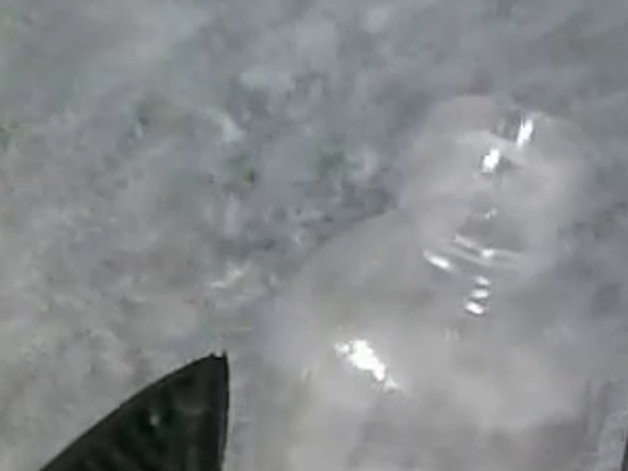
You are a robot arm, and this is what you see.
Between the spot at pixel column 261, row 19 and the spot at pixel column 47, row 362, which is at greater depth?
the spot at pixel column 47, row 362
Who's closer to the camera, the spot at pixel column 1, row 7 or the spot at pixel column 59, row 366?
the spot at pixel column 1, row 7
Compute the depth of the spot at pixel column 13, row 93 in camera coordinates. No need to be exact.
approximately 5 inches
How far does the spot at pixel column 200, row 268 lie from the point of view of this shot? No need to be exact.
approximately 5 inches
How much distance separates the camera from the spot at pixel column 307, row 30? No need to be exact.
approximately 5 inches
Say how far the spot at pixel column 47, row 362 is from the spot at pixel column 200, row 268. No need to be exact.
approximately 1 inch
